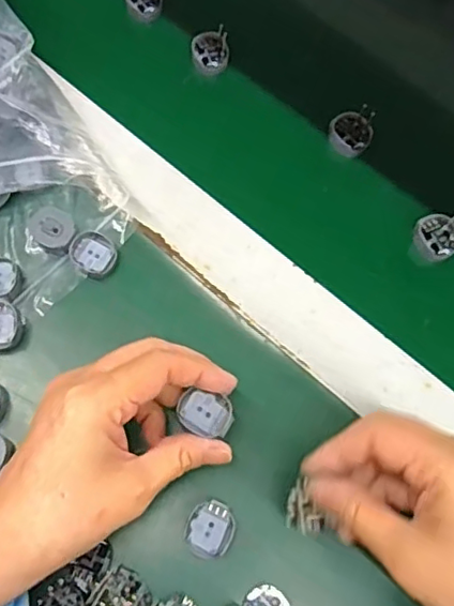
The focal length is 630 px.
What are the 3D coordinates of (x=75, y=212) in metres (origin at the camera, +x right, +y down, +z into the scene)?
(-0.098, -0.058, 0.402)

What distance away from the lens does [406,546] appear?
11.19 inches

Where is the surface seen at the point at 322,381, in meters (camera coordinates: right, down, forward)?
(0.056, 0.046, 0.379)

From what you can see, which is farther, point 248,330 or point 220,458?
point 248,330

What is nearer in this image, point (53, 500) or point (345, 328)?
point (53, 500)

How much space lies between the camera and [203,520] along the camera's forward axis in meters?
0.344

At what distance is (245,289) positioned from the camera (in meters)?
0.396

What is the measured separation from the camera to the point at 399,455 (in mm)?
292

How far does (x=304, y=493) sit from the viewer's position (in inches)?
12.94

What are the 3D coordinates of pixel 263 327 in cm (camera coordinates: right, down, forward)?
(2.2, 1.5, 39.1)

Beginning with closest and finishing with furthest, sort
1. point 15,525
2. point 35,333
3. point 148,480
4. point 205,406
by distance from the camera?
point 15,525, point 148,480, point 205,406, point 35,333

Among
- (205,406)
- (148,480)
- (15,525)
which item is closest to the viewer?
(15,525)

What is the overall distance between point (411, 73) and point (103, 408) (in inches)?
21.76

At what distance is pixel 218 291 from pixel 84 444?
14.7 cm

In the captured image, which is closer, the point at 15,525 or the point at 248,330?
the point at 15,525

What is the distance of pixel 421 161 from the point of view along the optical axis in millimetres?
722

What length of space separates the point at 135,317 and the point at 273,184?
140 mm

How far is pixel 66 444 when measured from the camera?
275 mm

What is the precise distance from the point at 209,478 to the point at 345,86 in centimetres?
51.3

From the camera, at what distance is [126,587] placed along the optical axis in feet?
1.094

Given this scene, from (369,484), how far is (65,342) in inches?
7.53

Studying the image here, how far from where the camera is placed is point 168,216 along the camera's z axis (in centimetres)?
40.6

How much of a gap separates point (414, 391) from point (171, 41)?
30.0cm
